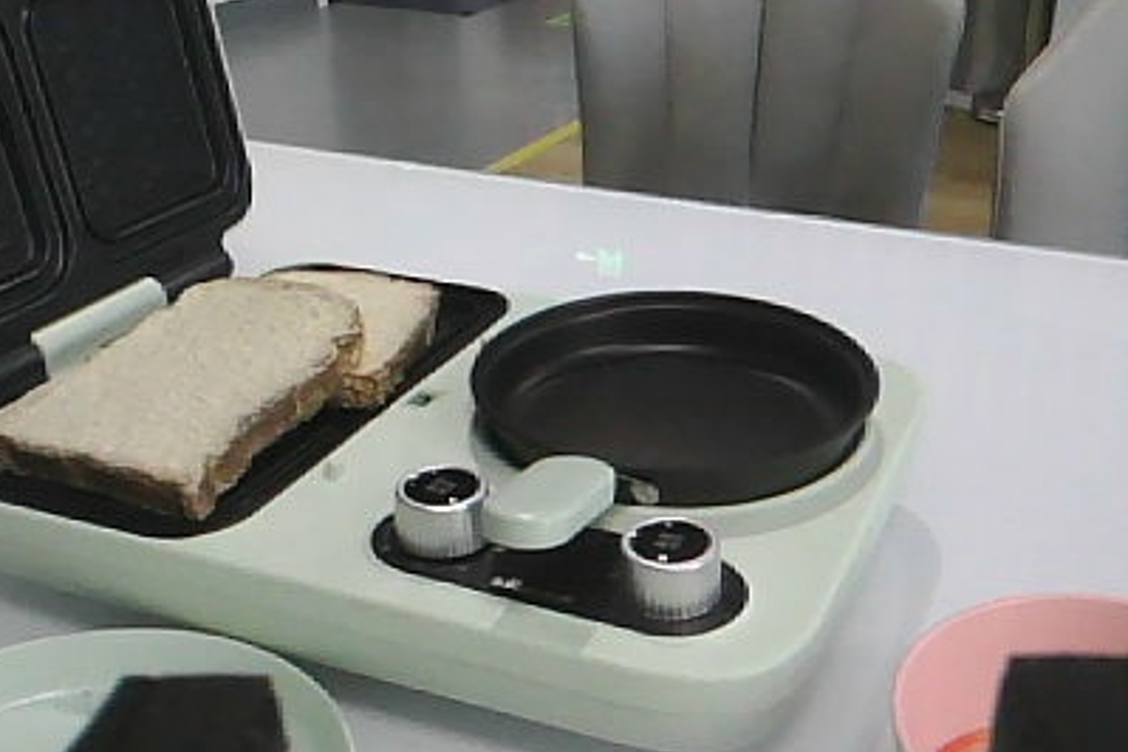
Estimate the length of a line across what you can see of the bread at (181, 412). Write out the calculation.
True span ≈ 13.5 cm
Edges: (69, 485), (351, 302)
Span in pixels = √((351 - 69)² + (485 - 302)²) = 336 px
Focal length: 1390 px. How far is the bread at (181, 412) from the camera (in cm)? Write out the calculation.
Depth = focal length · true span / span in pixels = 1390 · 13.5 / 336 = 55.8 cm
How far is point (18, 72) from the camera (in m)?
0.592
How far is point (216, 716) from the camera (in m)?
0.105
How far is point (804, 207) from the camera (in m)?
1.884
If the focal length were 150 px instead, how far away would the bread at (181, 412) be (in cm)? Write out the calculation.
Depth = focal length · true span / span in pixels = 150 · 13.5 / 336 = 6.0 cm
